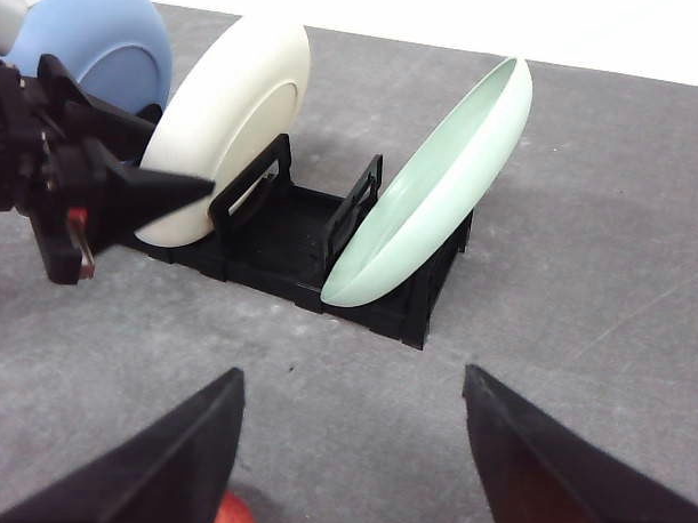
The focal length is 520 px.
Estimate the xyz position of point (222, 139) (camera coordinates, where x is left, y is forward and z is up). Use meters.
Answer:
(0.077, 0.314, 0.074)

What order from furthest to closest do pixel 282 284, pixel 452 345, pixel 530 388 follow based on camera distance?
pixel 282 284
pixel 452 345
pixel 530 388

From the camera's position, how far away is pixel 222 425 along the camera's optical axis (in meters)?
0.105

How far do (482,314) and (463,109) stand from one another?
5.86 inches

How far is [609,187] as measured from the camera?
47.8 cm

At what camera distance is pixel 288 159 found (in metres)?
0.447

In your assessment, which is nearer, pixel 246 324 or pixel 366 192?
pixel 246 324

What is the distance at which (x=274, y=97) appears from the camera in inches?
13.82

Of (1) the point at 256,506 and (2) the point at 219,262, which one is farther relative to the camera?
(2) the point at 219,262

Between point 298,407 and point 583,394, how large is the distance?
0.185 metres

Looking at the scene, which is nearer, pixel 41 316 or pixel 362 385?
pixel 362 385

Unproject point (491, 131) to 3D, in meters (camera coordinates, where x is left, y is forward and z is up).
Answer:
(-0.070, 0.254, 0.064)

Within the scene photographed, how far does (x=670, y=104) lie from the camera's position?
1.885 feet

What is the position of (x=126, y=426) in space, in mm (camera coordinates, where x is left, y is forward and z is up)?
(142, 334, -106)

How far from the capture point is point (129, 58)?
0.395 metres

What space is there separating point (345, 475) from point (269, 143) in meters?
0.252

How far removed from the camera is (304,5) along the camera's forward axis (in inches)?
29.73

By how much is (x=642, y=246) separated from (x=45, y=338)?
472mm

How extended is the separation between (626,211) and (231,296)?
34.8 centimetres

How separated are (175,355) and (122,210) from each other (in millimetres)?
132

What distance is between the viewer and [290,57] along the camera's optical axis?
337 mm

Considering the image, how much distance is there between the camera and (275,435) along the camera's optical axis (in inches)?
12.81

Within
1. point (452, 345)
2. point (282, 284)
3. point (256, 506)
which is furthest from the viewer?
point (282, 284)
